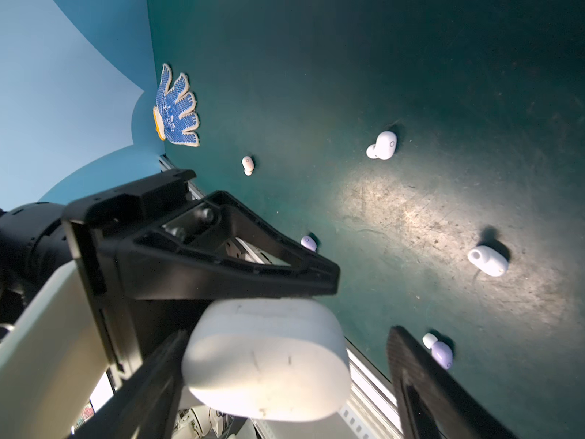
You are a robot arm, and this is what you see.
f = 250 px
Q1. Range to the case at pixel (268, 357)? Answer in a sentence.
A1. The camera is 8.4 cm from the case at pixel (268, 357).

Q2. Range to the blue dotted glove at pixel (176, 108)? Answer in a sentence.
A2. The camera is 48.0 cm from the blue dotted glove at pixel (176, 108).

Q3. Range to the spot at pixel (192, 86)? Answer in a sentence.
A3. The camera is 42.3 cm from the spot at pixel (192, 86).

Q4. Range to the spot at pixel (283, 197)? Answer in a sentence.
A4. The camera is 33.7 cm from the spot at pixel (283, 197).

